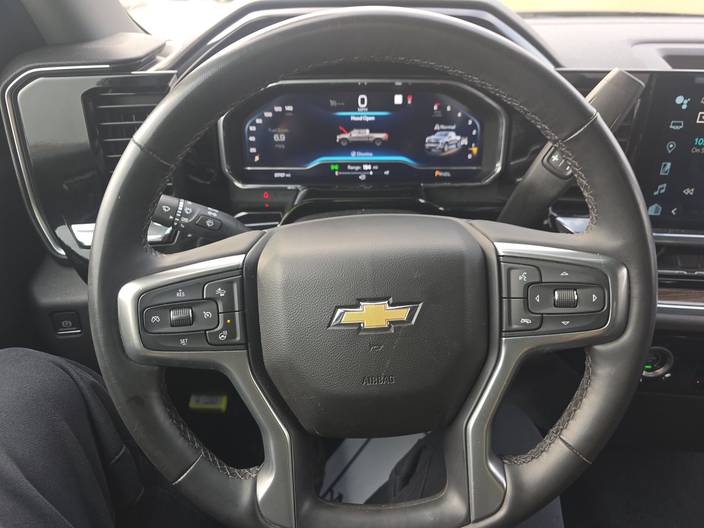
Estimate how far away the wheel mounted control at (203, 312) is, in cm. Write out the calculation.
Edges: (138, 313), (244, 313)
True span ≈ 7.6 cm
Span in pixels = 244 - 138 = 106 px
Focal length ≈ 470 px
Distance = focal length · true span / span in pixels = 470 · 7.6 / 106 = 33.7 cm
